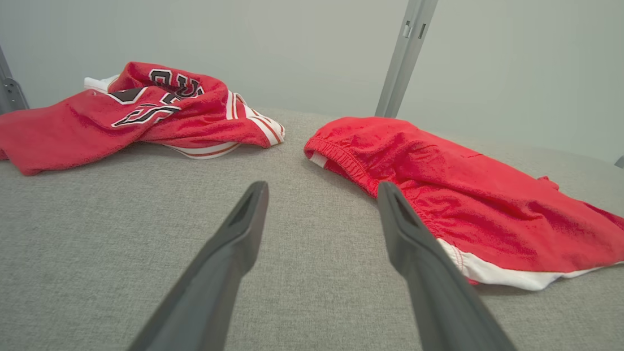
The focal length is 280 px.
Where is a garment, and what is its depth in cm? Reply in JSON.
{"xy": [524, 237], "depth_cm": 23.0}
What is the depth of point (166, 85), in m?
0.30
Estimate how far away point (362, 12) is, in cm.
61.5
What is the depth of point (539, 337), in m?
0.19
